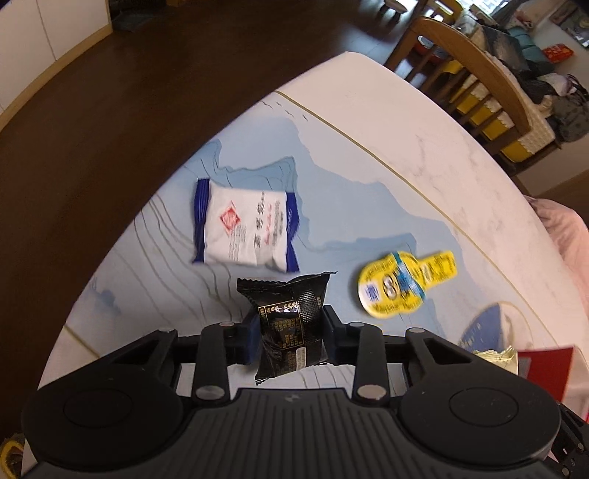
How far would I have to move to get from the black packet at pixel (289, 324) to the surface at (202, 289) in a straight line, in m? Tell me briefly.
It comes to 0.080 metres.
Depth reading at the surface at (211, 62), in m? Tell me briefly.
Estimated at 1.144 metres.
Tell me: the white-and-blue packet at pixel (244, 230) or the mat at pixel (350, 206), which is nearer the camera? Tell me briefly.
The nearer one is the white-and-blue packet.
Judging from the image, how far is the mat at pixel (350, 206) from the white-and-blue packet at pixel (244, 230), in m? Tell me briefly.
Roughly 0.102 metres in a straight line.
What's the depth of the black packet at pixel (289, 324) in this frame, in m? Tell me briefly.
0.142 metres or so.
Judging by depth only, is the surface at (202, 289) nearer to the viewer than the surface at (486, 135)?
yes
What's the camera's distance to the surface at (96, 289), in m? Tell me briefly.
0.166 metres or so.
